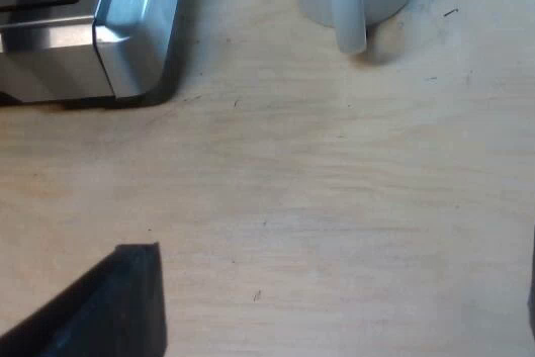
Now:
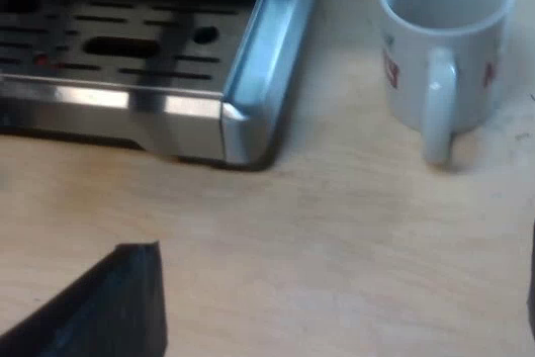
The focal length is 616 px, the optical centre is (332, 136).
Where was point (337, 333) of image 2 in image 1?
[271, 259]
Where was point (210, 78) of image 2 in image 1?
[78, 1]
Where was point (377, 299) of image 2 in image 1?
[312, 214]
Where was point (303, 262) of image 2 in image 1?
[224, 191]
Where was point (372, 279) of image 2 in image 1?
[304, 194]
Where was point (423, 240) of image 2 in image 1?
[355, 141]
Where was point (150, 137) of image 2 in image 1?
[22, 84]
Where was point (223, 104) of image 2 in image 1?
[95, 28]
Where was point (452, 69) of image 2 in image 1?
out of view
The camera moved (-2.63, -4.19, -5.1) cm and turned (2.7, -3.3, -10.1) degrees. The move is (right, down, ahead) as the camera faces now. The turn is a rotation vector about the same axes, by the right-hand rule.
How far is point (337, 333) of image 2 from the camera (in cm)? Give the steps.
Match in image 1: (271, 259)
Lens distortion: small
Without the rotation = (271, 259) rotated by (-2.7, 3.3, 10.1) degrees = (283, 279)
Disparity in x = 283 - 337 = -54 px
Pixels from centre = 283 - 332 = -49 px
Depth = (focal length · move right - pixels from centre · move ahead) / disparity = (616 · (-2.63) - (-49) · (-5.1)) / (-54) = (-1620.08 - 249.9) / (-54) = -1869.98 / (-54) = 34.6 cm
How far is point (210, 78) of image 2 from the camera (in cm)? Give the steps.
Match in image 1: (78, 1)
Lens distortion: small
Without the rotation = (78, 1) rotated by (-2.7, 3.3, 10.1) degrees = (145, -4)
Disparity in y = -4 - 78 = -82 px
Pixels from centre = -4 - 136 = -140 px
Depth = (focal length · move down - pixels from centre · move ahead) / disparity = (616 · (-4.19) - (-140) · (-5.1)) / (-82) = (-2581.04 - 714) / (-82) = -3295.04 / (-82) = 40.2 cm
